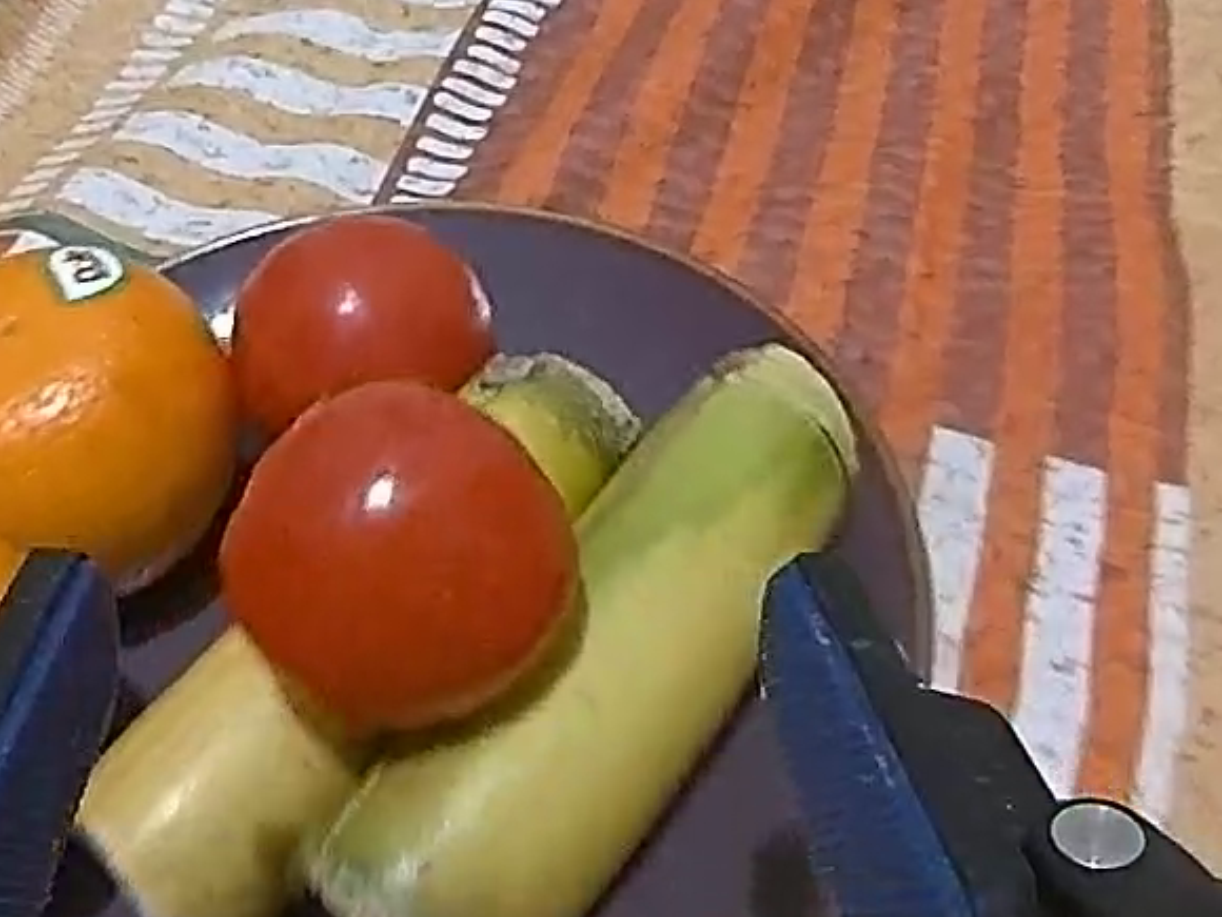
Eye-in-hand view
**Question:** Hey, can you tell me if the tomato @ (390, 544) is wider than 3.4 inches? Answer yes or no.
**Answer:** no

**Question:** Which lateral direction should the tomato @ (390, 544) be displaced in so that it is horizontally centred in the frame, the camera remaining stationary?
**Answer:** right

